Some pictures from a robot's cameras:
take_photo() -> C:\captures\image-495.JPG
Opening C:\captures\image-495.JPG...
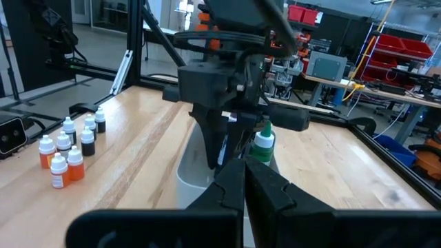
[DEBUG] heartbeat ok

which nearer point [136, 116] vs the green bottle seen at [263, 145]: The green bottle seen at [263, 145]
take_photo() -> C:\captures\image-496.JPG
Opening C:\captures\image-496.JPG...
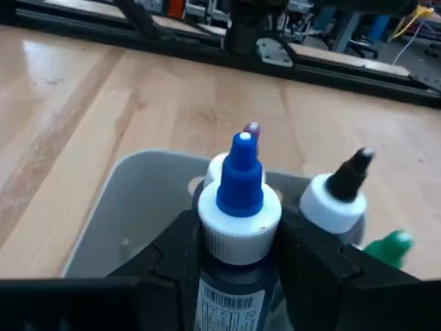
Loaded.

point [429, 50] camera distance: 388 centimeters
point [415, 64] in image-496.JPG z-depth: 341 centimeters
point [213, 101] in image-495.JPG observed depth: 20 centimeters
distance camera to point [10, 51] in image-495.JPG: 204 centimeters
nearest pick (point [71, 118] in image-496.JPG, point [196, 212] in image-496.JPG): Point [196, 212] in image-496.JPG
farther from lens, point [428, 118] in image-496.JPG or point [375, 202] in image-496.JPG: Point [428, 118] in image-496.JPG
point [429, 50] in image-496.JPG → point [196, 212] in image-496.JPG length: 484 centimeters
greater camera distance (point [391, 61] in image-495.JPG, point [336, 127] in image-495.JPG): Point [391, 61] in image-495.JPG
